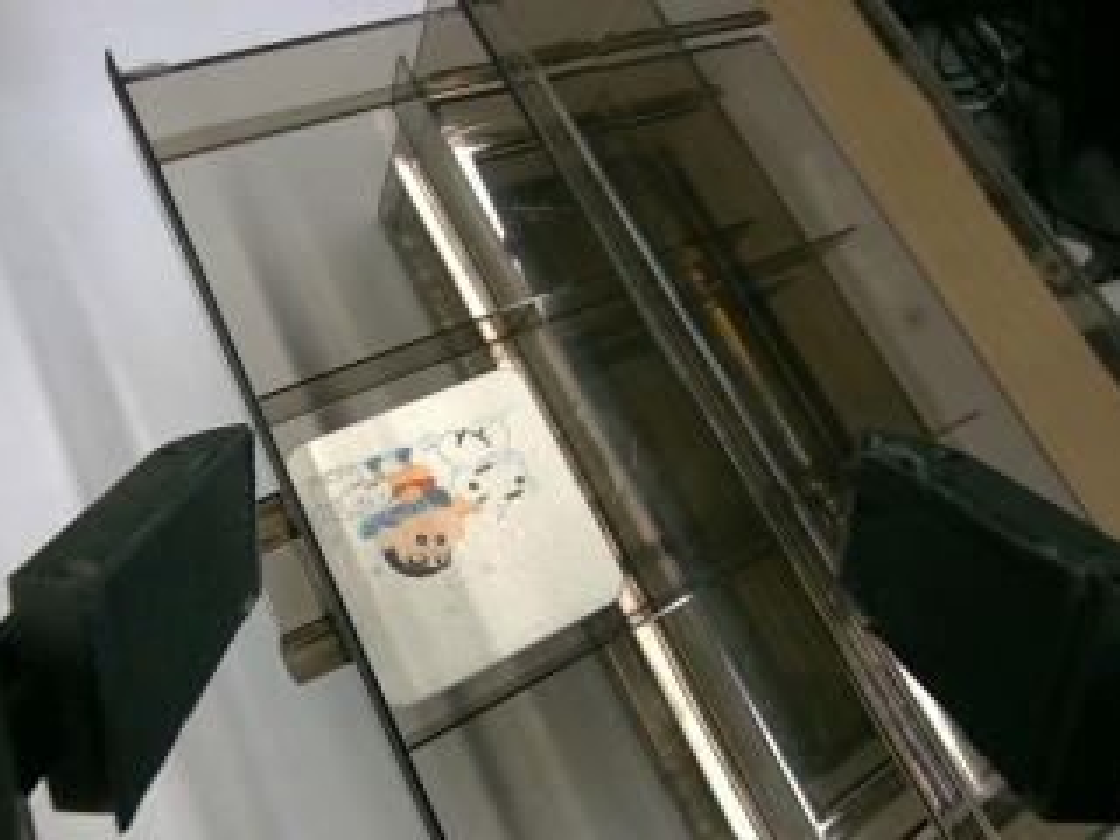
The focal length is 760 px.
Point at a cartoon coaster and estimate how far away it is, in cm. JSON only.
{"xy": [470, 558], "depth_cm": 15.5}
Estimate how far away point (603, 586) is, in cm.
15.9
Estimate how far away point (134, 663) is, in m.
0.068
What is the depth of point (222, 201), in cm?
25.6
